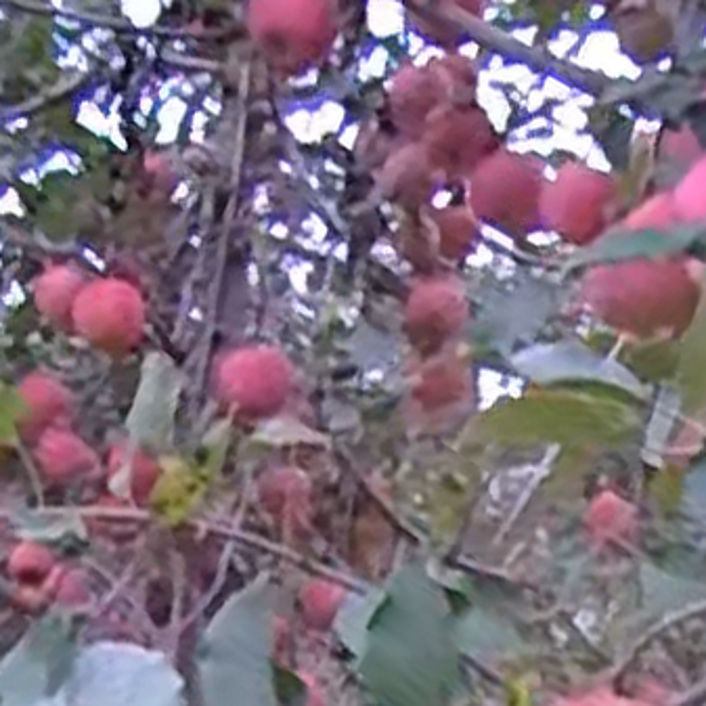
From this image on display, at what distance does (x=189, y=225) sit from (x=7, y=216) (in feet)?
2.002

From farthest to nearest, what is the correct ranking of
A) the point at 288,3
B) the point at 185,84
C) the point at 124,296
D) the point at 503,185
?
the point at 185,84 > the point at 124,296 > the point at 503,185 > the point at 288,3

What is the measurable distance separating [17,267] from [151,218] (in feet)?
2.492

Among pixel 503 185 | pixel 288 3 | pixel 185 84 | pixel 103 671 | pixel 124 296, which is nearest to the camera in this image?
pixel 103 671

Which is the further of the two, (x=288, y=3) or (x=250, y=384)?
(x=250, y=384)

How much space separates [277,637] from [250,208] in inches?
59.55

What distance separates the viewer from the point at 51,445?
213.3 cm

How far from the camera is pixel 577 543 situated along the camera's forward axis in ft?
2.600

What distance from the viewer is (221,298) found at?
7.287 ft

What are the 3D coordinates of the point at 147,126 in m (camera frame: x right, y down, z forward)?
(-0.286, -0.316, 2.114)

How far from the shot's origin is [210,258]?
2208 mm

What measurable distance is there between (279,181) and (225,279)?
0.170 metres

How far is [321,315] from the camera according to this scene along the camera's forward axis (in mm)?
2240

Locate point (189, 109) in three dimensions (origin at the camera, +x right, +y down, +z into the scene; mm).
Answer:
(-232, -346, 2156)

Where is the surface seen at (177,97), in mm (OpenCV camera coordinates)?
(-249, -362, 2146)

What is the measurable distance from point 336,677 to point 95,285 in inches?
45.57

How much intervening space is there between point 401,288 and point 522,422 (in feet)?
5.805

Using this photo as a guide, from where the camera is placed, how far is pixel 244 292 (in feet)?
7.297

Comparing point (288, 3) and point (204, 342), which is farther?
point (204, 342)

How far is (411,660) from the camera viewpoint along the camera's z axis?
72.0 cm

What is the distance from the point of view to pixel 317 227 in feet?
7.342

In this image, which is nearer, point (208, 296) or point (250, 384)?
point (250, 384)

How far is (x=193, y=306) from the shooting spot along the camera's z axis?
7.266 ft
